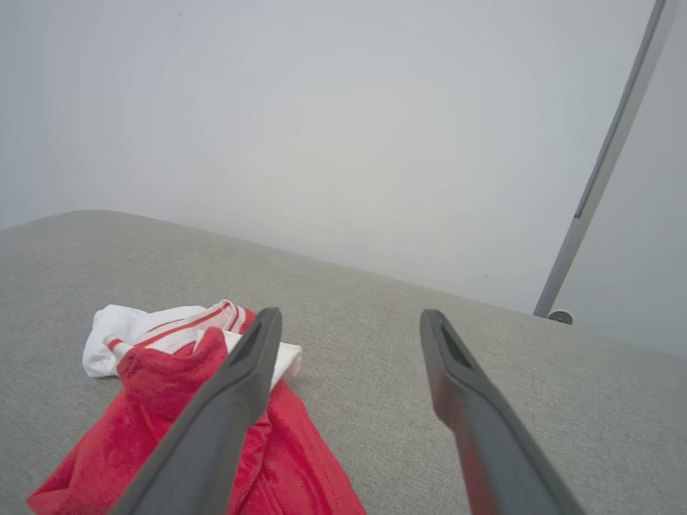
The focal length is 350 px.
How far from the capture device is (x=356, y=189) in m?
0.659

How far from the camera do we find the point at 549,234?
58.2 centimetres

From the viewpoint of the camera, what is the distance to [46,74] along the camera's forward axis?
0.791 meters

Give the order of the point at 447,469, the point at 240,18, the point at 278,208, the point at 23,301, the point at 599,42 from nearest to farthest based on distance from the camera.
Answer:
the point at 447,469 → the point at 23,301 → the point at 599,42 → the point at 240,18 → the point at 278,208

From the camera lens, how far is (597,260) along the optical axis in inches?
22.88

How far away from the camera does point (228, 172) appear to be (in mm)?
738

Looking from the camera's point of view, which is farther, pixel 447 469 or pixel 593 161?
pixel 593 161

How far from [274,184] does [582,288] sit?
0.601 m

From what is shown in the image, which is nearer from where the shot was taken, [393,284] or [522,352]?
[522,352]

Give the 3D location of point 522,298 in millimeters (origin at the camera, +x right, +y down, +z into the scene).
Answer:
(330, 76, 645)

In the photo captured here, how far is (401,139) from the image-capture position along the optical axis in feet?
1.955

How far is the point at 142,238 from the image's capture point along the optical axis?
52.2 cm

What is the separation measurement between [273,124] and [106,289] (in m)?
0.415

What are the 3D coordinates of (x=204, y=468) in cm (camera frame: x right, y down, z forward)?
(-2.4, 3.7, 6.2)

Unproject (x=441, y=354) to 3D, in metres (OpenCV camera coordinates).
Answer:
(0.024, 0.023, 0.085)

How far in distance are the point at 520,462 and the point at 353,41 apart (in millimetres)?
626

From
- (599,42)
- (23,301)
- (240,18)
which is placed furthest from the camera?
(240,18)

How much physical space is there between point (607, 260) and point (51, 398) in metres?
0.739

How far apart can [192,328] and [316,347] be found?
115mm

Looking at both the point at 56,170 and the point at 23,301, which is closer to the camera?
the point at 23,301

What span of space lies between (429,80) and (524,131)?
0.165 metres

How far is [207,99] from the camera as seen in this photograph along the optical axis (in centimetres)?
68.6

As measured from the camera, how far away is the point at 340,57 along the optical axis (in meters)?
0.574
